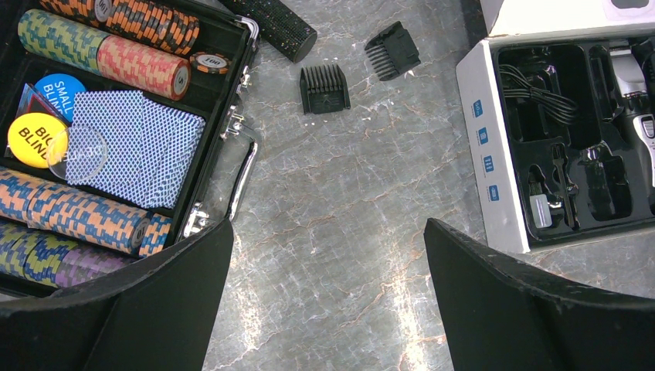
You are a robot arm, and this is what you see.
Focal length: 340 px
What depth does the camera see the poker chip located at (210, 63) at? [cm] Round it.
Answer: about 32 cm
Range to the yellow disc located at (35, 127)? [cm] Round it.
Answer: about 30 cm
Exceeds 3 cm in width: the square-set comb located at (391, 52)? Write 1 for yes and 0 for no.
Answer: 1
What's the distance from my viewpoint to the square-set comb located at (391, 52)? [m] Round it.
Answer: about 0.36 m
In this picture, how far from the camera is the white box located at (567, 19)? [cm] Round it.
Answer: about 33 cm
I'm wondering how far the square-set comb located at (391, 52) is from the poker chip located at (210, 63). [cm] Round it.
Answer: about 19 cm
